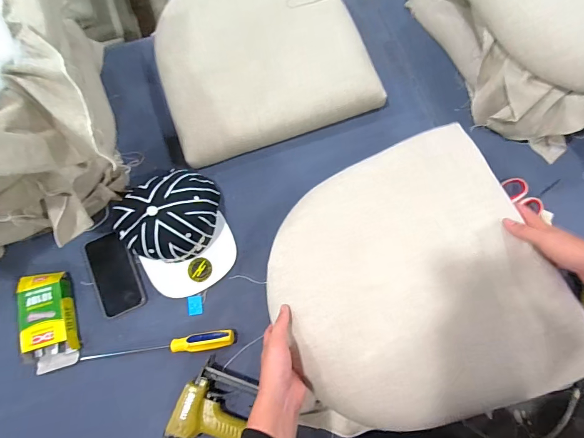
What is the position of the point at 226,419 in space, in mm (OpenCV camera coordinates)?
(-113, 354, 610)

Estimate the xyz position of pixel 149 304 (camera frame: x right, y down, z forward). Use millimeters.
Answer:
(-278, 167, 690)

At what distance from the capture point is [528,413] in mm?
1211

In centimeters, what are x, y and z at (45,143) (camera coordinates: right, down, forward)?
(-34.5, -10.7, 50.5)

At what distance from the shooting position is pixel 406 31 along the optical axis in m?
0.815

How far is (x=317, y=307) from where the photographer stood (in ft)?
1.807

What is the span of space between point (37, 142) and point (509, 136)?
86.5cm

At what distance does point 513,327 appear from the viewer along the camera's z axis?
18.09 inches

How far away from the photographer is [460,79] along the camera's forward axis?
0.751 metres

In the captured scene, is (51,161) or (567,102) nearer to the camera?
(51,161)

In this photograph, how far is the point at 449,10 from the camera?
0.732m

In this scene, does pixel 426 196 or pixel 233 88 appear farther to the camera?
pixel 233 88

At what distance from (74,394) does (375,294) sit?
58.1 centimetres

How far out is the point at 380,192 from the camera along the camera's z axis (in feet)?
1.922

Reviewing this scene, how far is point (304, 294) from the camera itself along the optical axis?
0.565 meters

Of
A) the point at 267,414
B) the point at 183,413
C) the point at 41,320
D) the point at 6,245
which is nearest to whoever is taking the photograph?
the point at 267,414

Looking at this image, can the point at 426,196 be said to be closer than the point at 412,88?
Yes

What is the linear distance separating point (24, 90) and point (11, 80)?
1.6 cm

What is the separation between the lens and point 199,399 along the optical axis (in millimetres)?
611

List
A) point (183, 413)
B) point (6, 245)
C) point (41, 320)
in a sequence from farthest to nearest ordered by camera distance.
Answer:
1. point (6, 245)
2. point (41, 320)
3. point (183, 413)

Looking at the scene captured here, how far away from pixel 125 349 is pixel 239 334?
8.73 inches

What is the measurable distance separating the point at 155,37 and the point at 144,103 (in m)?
0.150

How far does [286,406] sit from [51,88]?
1.755 feet
